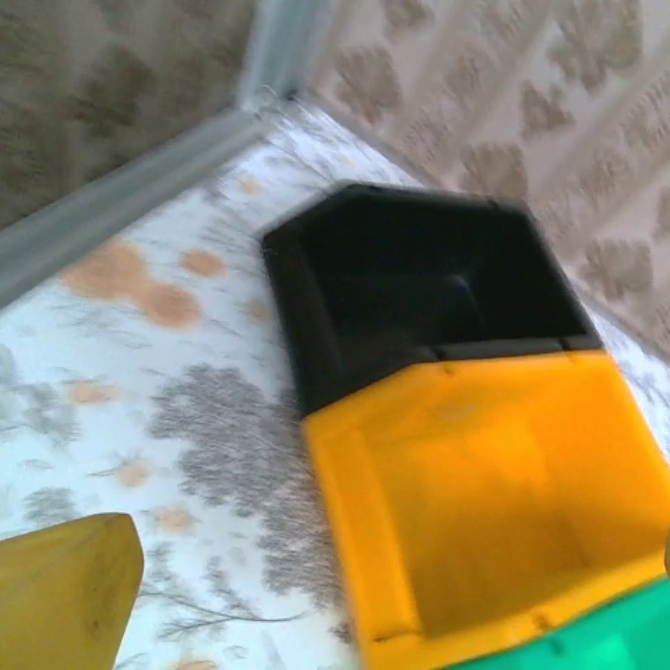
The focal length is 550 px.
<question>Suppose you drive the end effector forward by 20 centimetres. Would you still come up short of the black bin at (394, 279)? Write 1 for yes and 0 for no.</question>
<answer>1</answer>
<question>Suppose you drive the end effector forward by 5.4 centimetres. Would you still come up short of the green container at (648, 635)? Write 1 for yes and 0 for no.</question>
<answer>1</answer>
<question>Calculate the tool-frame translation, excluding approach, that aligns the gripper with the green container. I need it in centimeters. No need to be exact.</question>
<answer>Correction is 14 centimetres to the right and 21 centimetres down.</answer>
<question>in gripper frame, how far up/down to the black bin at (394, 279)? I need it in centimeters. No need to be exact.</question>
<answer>For the arm to point straight at the black bin at (394, 279), its up/down shift in the end effector's frame is 6 centimetres down.</answer>
